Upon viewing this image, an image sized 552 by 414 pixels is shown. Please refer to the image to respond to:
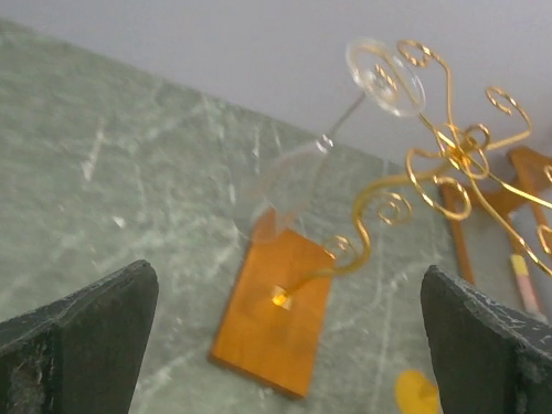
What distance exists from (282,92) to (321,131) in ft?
0.374

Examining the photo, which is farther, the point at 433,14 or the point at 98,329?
the point at 433,14

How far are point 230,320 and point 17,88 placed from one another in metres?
0.384

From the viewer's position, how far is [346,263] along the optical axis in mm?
704

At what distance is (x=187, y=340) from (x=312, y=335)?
15.3 centimetres

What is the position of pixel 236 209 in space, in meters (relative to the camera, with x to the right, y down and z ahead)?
(-0.052, 0.003, 0.660)

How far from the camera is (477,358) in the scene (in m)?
0.095

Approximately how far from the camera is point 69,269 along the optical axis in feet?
1.667

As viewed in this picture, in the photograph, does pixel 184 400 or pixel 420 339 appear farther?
pixel 420 339

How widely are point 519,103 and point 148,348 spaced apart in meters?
0.695

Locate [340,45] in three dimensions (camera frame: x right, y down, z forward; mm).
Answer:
(97, -238, 700)

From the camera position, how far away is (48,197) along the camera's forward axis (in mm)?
542

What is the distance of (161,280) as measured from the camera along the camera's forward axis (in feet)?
1.803

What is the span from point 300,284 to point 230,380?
0.141m

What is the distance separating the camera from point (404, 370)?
641 mm

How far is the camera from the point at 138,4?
647mm

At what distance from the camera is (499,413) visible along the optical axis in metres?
0.084

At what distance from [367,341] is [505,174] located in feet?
1.606

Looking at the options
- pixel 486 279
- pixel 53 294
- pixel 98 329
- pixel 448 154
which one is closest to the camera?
pixel 98 329

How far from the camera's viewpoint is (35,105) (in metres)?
0.599

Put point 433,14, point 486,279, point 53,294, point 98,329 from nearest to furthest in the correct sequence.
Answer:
point 98,329
point 53,294
point 433,14
point 486,279

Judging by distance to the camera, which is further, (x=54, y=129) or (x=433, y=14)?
(x=433, y=14)

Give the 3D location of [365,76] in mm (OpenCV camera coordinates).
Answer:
(63, -90, 328)
